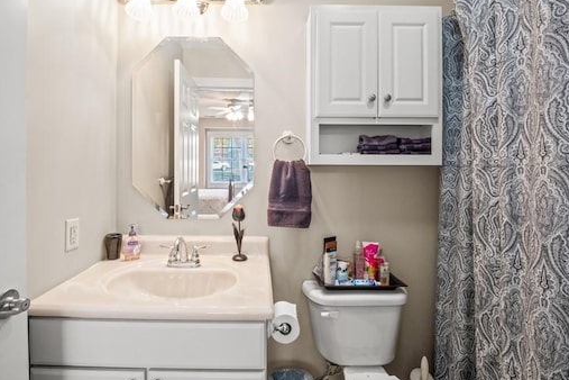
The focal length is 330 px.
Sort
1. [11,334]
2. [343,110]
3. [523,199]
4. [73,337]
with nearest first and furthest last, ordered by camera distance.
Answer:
[11,334] < [73,337] < [523,199] < [343,110]

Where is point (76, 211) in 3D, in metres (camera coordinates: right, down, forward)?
(-0.79, 0.08, 1.20)

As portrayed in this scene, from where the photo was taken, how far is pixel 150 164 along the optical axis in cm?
153

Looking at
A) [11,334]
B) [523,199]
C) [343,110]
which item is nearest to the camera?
[11,334]

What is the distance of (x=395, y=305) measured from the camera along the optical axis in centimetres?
145

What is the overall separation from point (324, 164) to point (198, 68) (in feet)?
2.48

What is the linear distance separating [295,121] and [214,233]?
0.66m

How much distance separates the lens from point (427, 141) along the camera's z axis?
59.2 inches

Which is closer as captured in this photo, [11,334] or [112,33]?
[11,334]

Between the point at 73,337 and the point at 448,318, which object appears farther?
the point at 448,318

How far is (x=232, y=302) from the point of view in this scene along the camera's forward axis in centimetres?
101

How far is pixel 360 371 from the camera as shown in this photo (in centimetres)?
146

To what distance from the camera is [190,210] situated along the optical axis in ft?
5.14

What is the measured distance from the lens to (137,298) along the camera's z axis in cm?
103

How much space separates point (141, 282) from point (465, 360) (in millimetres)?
1349

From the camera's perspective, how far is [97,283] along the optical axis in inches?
44.5

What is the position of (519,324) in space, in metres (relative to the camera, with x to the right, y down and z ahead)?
(0.75, 0.43, 1.16)

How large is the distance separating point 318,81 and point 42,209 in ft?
3.71

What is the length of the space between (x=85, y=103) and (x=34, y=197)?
1.49 feet

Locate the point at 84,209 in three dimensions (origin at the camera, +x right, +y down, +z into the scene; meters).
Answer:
(-0.79, 0.08, 1.26)

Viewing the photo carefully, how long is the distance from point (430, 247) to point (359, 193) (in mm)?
430

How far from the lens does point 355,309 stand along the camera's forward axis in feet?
4.69
